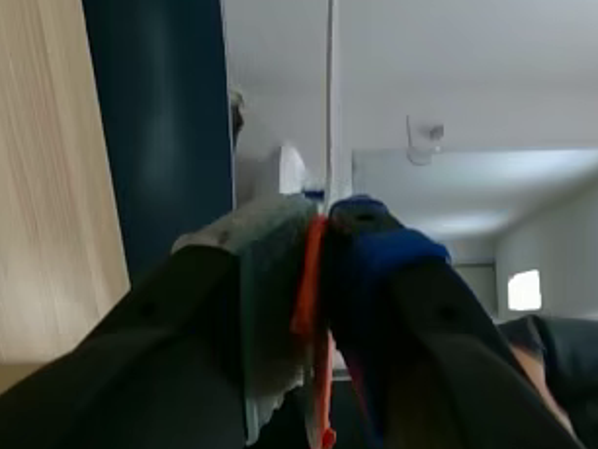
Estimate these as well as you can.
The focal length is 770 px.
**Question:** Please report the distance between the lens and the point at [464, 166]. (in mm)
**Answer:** 2847 mm

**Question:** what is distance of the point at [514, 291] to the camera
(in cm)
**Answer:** 325.7 cm

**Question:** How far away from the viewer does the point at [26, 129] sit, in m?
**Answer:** 0.420 m

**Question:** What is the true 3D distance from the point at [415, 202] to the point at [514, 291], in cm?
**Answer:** 61.2 cm

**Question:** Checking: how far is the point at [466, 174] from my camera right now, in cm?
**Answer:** 290.2 cm

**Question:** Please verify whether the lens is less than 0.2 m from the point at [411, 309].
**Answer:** yes

